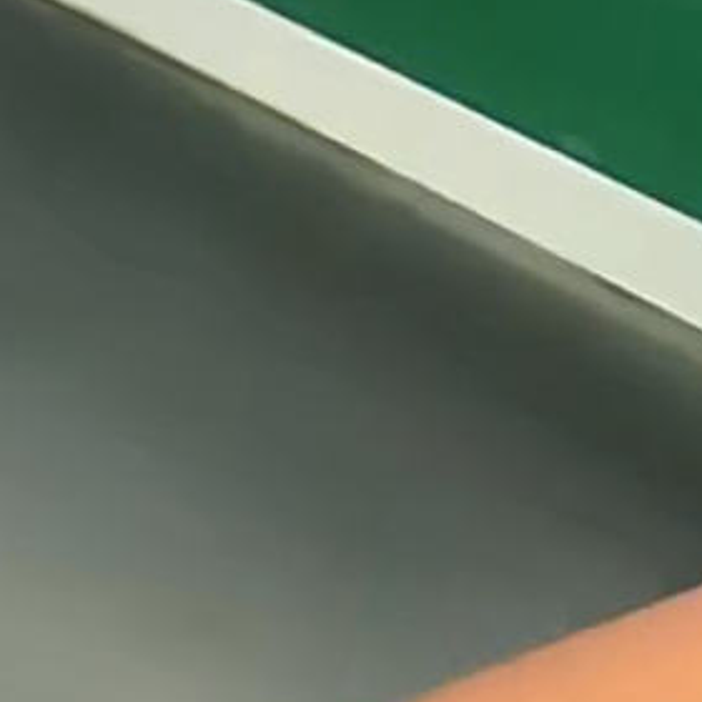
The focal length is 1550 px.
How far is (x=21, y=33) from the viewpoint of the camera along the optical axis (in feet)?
1.818

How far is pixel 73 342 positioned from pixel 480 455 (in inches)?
6.01

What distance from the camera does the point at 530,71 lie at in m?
0.669

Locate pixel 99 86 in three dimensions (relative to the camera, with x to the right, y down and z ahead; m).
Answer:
(-0.088, -0.093, 0.547)

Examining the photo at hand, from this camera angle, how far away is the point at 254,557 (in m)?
0.581

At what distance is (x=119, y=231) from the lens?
1.832 ft

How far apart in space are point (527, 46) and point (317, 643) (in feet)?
0.883

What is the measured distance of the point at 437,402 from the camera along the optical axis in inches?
22.36

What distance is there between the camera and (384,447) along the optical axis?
57.4 centimetres

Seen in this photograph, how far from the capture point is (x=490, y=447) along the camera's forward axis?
565 mm

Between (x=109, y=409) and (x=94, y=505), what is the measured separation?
3.5 cm

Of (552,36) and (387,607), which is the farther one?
(552,36)

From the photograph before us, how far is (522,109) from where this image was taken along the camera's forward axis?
0.682 metres

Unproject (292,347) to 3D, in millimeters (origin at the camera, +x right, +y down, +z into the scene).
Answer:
(-21, -2, 573)

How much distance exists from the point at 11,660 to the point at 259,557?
9.5cm

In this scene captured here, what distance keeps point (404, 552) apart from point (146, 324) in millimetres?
126

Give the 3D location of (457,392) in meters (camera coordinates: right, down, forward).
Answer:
(0.039, 0.015, 0.566)

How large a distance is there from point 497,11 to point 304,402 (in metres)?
0.201

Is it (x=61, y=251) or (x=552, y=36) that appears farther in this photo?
(x=552, y=36)

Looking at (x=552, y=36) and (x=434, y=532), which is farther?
(x=552, y=36)

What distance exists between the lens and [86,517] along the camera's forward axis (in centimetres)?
57.2
